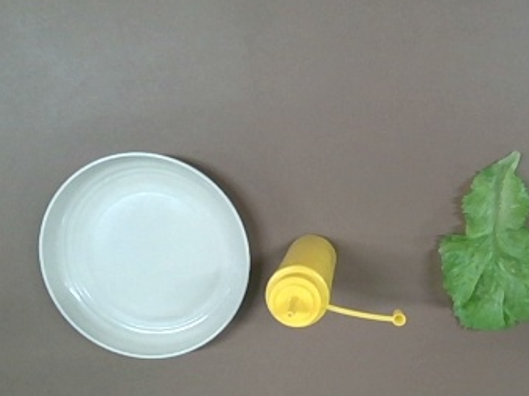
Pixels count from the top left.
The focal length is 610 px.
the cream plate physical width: 19.6 cm
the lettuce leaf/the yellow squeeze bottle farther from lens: the lettuce leaf
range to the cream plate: 58.7 cm
